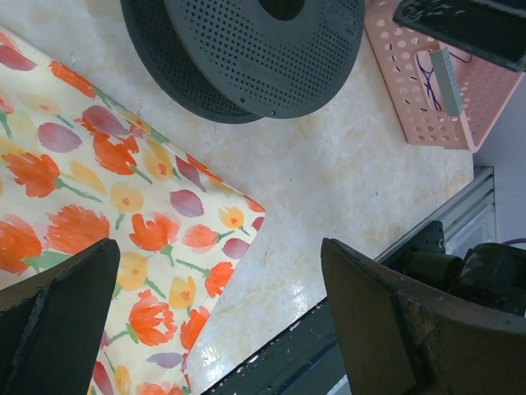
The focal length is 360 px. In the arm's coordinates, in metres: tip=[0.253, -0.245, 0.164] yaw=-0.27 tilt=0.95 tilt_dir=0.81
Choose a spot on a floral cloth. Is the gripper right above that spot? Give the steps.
Floral cloth: at (17, 169)
Going straight down, the gripper lands at: (114, 212)
Gap right in the picture: about -0.064 m
Gap up in the picture: about 0.031 m
Picture right, in the arm's axes = (cos(yaw), sin(yaw)) = (cos(-0.27), sin(-0.27)) = (0.964, -0.267)
Picture up, in the arm's axes = (-sin(yaw), cos(yaw)) = (0.267, 0.964)
Move = gap right * picture right + gap up * picture up = -0.064 * (0.964, -0.267) + 0.031 * (0.267, 0.964) = (-0.053, 0.047) m
New position = tip + move = (0.253, -0.245) + (-0.053, 0.047) = (0.200, -0.198) m
Distance to move = sqrt((-0.053)^2 + 0.047^2) = 0.071 m
Lined up (within 0.02 m)? 0.071 >= 0.02, so no
